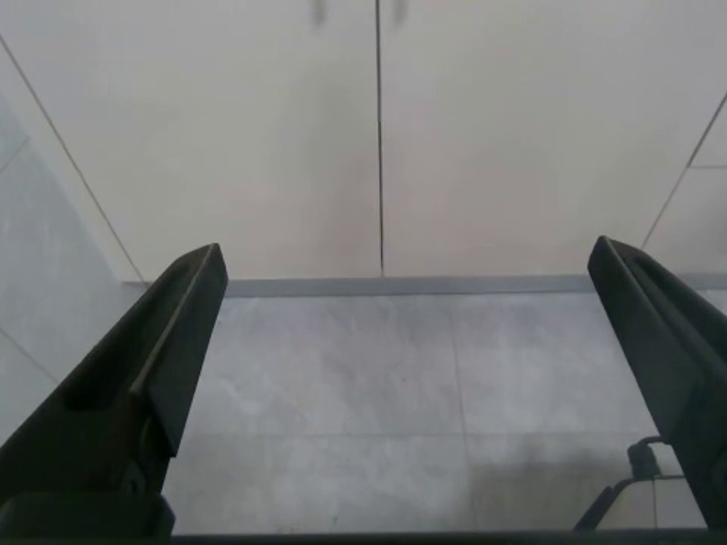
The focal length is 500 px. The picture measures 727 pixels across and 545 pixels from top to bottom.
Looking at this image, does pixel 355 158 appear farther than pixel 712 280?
No

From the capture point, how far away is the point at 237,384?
0.89 m

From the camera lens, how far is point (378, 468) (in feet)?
2.56

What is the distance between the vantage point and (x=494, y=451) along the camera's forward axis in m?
0.78

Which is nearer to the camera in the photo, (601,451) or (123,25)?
(123,25)

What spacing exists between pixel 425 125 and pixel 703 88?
334 millimetres

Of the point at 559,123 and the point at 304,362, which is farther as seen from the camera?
the point at 304,362

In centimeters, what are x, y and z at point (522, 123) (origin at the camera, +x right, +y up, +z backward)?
(20.2, 18.8, -62.3)

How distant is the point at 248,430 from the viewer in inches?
32.77

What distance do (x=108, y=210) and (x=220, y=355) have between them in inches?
13.01

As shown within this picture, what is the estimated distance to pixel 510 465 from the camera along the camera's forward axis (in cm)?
76.8

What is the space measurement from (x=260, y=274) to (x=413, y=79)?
42.6 centimetres

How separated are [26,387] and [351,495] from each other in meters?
0.47

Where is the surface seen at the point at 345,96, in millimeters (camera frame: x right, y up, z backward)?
(-21, 211, -599)

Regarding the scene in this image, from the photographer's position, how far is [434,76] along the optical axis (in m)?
0.58

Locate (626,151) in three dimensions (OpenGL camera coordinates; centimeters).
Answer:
(35.2, 16.2, -65.3)

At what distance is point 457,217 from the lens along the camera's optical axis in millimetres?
750

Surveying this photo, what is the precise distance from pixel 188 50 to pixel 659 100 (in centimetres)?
56.0

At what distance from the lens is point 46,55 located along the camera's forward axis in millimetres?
564

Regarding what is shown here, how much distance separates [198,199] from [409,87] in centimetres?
34.4

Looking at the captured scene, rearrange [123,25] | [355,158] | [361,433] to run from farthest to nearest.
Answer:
[361,433]
[355,158]
[123,25]

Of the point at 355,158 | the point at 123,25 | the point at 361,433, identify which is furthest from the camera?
the point at 361,433

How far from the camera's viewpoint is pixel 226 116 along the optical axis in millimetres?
622
